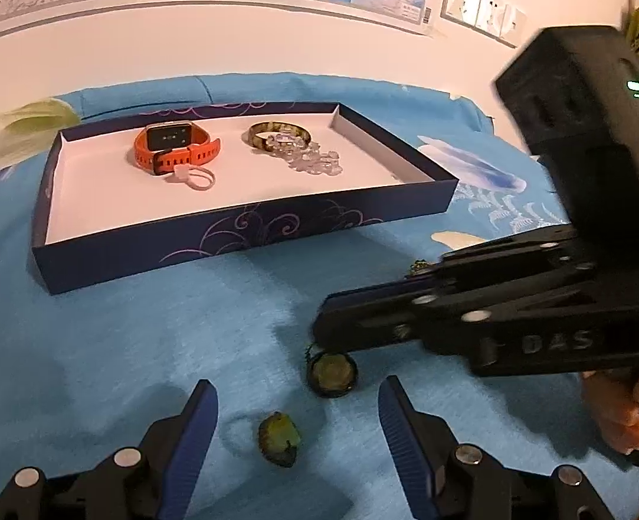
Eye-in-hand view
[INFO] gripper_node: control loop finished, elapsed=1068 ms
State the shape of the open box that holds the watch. Shallow and rectangular
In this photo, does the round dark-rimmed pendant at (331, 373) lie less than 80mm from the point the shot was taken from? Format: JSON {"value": false}
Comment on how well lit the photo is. The scene is lit well enough to make out the objects, with soft shadows on the cloth.
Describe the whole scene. A shallow dark box with a white interior sits on a blue floral cloth, holding an orange-strapped watch and a few pieces of jewellery. In front of it, a small greenish object and a round dark-rimmed piece lie on the cloth. Black gripper jaws show at the bottom edge, and another black gripper device reaches in from the right.
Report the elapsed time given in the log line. The elapsed time is 1068 ms.
